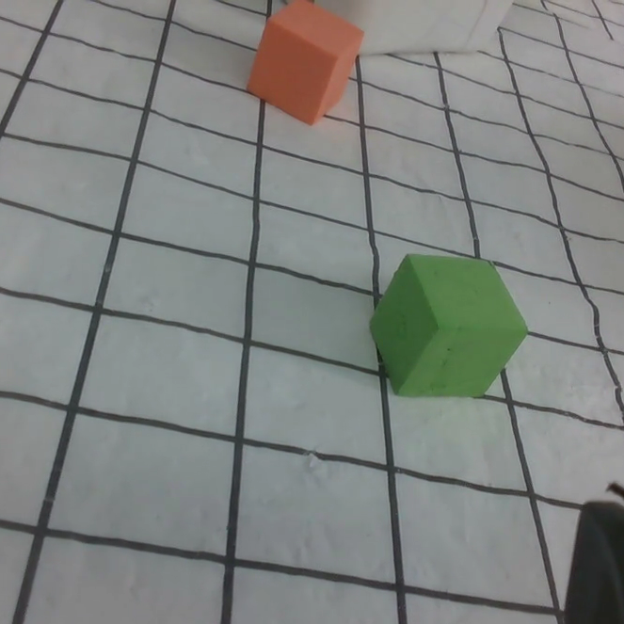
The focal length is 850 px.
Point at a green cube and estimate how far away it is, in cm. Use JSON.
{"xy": [448, 326], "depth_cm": 27.0}
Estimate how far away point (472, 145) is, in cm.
43.7
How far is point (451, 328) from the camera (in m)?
0.270
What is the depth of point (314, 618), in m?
0.222
